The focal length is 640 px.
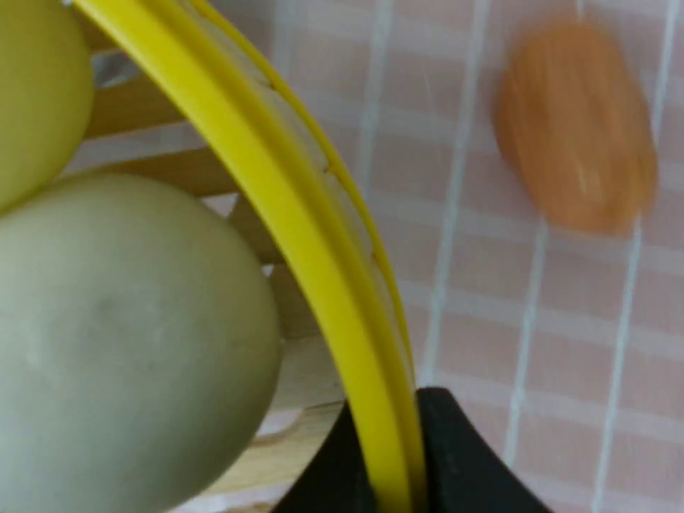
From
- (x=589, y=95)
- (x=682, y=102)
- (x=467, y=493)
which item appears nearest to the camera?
(x=467, y=493)

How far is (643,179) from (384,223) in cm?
12.2

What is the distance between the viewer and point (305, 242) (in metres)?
0.07

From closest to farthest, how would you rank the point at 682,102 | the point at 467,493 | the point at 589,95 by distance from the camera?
the point at 467,493 < the point at 589,95 < the point at 682,102

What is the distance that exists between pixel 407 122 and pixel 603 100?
0.10 metres

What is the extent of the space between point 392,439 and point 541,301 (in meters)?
0.26

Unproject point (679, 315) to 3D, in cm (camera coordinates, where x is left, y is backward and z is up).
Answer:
(-17.3, -32.4, -3.0)

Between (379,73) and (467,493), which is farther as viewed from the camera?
(379,73)

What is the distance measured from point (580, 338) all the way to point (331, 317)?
28.0cm

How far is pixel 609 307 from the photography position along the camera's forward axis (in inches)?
12.77

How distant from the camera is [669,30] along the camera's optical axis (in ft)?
1.05

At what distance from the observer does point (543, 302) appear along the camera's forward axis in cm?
32.5

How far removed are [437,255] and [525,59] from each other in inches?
4.01

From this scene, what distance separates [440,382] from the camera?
1.075 feet

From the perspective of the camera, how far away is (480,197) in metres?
0.33

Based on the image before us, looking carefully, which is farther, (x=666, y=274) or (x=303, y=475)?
(x=666, y=274)

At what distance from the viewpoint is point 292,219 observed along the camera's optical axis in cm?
7.3

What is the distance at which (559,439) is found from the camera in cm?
32.6

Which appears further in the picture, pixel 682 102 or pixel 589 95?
pixel 682 102

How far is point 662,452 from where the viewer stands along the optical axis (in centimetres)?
32.4

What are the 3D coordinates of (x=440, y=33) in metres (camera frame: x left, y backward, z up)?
(-0.049, -0.322, 0.111)

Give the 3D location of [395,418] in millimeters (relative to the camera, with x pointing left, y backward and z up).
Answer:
(-7, -82, -21)

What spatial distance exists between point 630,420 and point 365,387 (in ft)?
0.96
